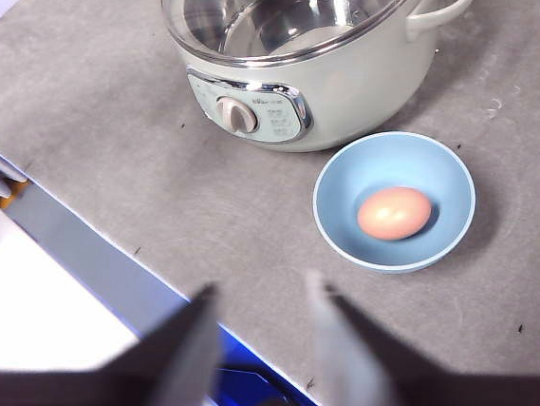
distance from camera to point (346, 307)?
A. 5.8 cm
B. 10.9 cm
B. 10.9 cm
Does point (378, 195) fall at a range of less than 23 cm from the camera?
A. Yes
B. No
B. No
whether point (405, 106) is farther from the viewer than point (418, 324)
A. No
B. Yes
B. Yes
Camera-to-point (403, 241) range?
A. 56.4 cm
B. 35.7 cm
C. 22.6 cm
B. 35.7 cm
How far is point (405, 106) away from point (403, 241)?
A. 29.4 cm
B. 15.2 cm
B. 15.2 cm
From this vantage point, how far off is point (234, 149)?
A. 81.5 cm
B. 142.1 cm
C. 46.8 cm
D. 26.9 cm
C. 46.8 cm
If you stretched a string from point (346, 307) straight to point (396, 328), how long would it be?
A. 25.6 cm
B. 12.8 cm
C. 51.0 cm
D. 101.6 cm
A. 25.6 cm
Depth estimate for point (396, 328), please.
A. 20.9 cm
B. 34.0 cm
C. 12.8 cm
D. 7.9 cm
B. 34.0 cm
